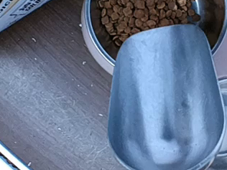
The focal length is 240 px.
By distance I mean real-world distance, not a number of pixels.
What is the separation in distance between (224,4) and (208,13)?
0.03 meters

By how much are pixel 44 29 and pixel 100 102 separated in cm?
11.1

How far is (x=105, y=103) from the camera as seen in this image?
0.29m

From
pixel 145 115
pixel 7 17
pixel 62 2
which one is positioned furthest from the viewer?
pixel 62 2

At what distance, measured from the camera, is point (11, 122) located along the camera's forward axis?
0.979 ft

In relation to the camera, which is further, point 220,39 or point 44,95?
point 44,95

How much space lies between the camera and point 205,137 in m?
0.10

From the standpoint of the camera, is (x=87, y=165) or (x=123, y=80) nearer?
(x=123, y=80)

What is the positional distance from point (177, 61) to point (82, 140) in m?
0.21

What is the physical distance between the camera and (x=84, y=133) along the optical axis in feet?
0.97

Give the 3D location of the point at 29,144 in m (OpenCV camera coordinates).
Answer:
(-0.110, 0.077, 0.300)

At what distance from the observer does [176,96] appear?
0.11 m

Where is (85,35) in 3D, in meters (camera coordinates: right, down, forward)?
(-0.030, -0.052, 0.258)

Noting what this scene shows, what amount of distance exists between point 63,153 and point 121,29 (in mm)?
169

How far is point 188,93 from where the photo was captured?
108mm

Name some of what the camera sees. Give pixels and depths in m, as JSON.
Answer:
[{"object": "pet food", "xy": [144, 1], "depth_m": 0.232}, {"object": "empty scoop", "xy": [165, 102], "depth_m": 0.108}]

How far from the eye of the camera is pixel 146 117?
10.9cm

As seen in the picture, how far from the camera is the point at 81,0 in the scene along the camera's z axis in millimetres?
280
